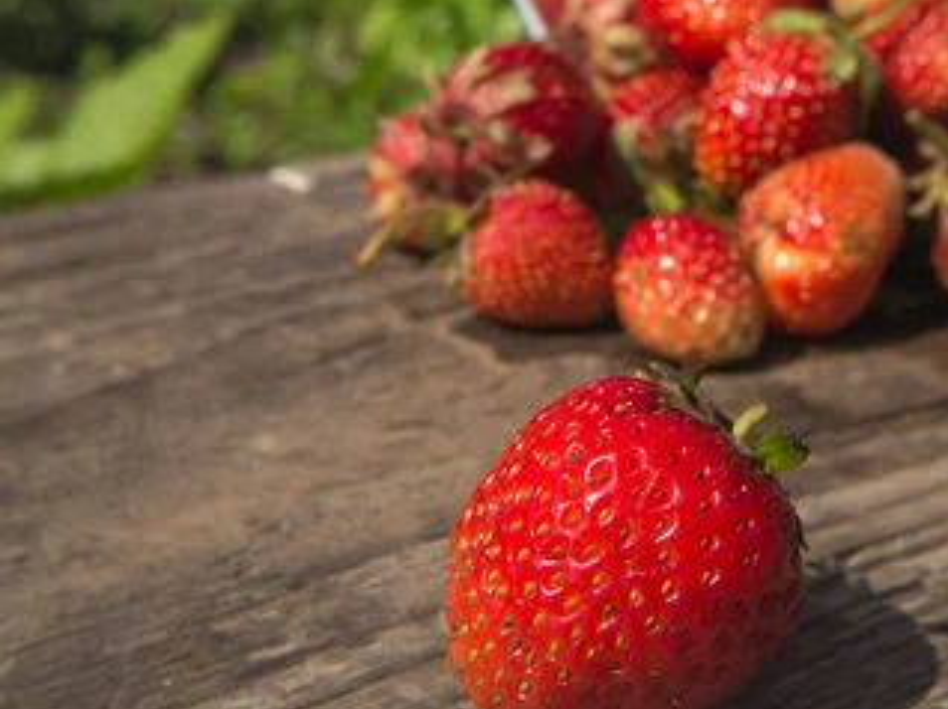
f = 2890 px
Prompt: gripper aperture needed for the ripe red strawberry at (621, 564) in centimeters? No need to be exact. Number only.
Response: 3

